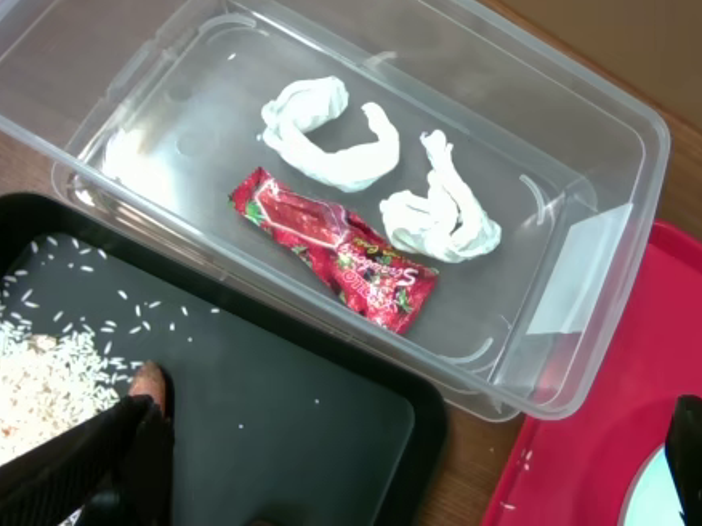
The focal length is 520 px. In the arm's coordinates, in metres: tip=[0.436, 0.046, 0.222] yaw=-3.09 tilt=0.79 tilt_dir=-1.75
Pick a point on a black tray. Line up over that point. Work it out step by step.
Black tray: pixel (310, 422)
Spot straight below the gripper: (329, 410)
Gap right in the picture ≈ -0.010 m
Gap up in the picture ≈ -0.006 m
Picture right, in the arm's axes = (cos(yaw), sin(yaw)) = (cos(-3.09), sin(-3.09)) = (-0.999, -0.052)
Picture up, in the arm's axes = (-sin(yaw), cos(yaw)) = (0.052, -0.999)
Move = gap right × picture right + gap up × picture up = -0.010 × (-0.999, -0.052) + (-0.006) × (0.052, -0.999) = (0.010, 0.007) m
New position = tip + move = (0.436, 0.046) + (0.010, 0.007) = (0.446, 0.053) m
Length of the move = √(0.010² + 0.007²) = 0.012 m
Already lined up (within 0.02 m)? 0.012 < 0.02, so yes
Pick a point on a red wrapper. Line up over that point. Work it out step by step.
Red wrapper: pixel (377, 279)
Spot straight below the gripper: (329, 410)
Gap right in the picture ≈ 0.024 m
Gap up in the picture ≈ 0.077 m
Picture right, in the arm's axes = (cos(yaw), sin(yaw)) = (cos(-3.09), sin(-3.09)) = (-0.999, -0.052)
Picture up, in the arm's axes = (-sin(yaw), cos(yaw)) = (0.052, -0.999)
Move = gap right × picture right + gap up × picture up = 0.024 × (-0.999, -0.052) + 0.077 × (0.052, -0.999) = (-0.020, -0.078) m
New position = tip + move = (0.436, 0.046) + (-0.020, -0.078) = (0.416, -0.032) m
Length of the move = √((-0.020)² + (-0.078)²) = 0.081 m
Already lined up (within 0.02 m)? 0.081 ≥ 0.02, so no
